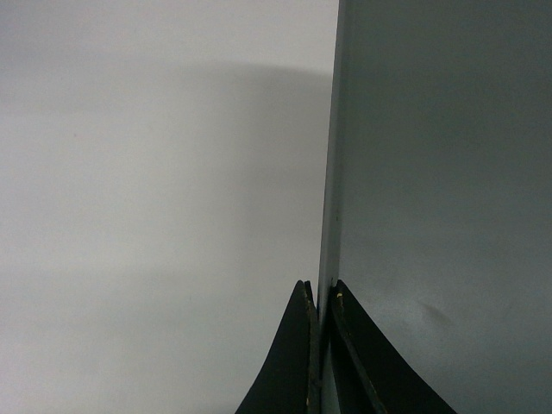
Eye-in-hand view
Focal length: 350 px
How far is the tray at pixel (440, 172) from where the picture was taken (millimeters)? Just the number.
120

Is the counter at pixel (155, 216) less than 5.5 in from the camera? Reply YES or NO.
NO

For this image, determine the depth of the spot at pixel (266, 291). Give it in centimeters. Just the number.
21.8

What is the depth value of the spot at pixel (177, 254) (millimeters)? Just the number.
227

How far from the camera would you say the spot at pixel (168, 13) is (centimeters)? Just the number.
30.4

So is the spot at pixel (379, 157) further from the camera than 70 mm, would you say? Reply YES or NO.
YES

